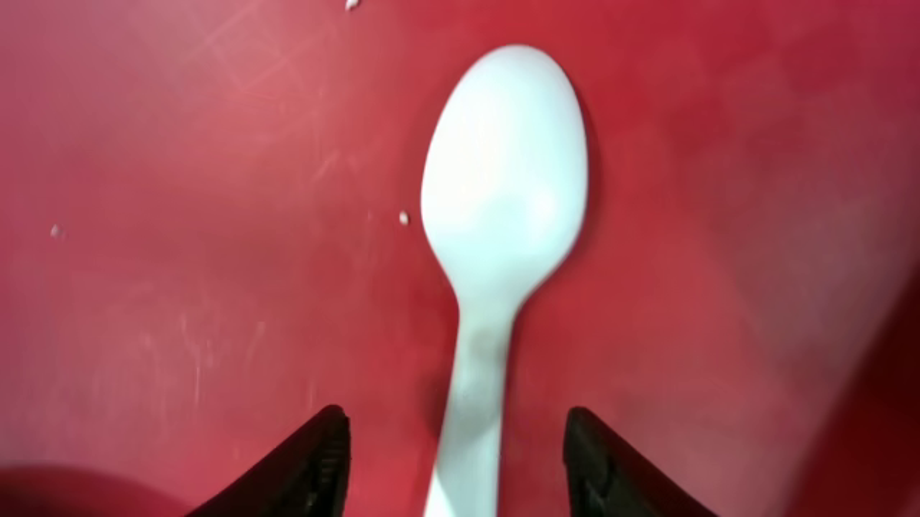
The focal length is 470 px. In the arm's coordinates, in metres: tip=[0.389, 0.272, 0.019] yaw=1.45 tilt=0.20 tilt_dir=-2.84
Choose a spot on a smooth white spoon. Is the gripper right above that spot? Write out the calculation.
Smooth white spoon: pixel (503, 188)
Where the gripper would land: (462, 381)
Gap right in the image ≈ 0.009 m
Gap up in the image ≈ 0.047 m
Image right, in the arm's axes = (cos(yaw), sin(yaw)) = (cos(1.45), sin(1.45)) = (0.121, 0.993)
Image up, in the arm's axes = (-sin(yaw), cos(yaw)) = (-0.993, 0.121)
Move = gap right × image right + gap up × image up = 0.009 × (0.121, 0.993) + 0.047 × (-0.993, 0.121) = (-0.046, 0.015) m
New position = tip + move = (0.389, 0.272) + (-0.046, 0.015) = (0.343, 0.287) m
Length of the move = √((-0.046)² + 0.015²) = 0.048 m
Lined up (within 0.02 m)? 0.048 ≥ 0.02, so no
